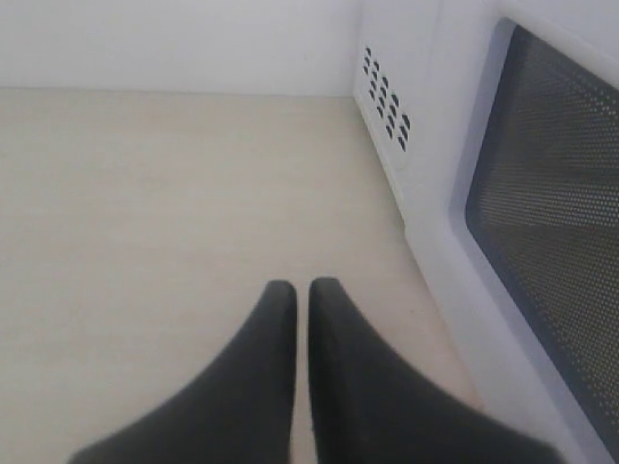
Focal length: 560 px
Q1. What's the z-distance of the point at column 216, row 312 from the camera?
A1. Maybe 34.9 cm.

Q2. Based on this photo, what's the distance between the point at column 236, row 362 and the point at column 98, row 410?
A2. Approximately 23.6 cm.

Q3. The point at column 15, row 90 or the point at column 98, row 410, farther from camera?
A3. I'd go with the point at column 15, row 90.

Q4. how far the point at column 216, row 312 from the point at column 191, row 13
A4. Estimated: 33.9 cm.

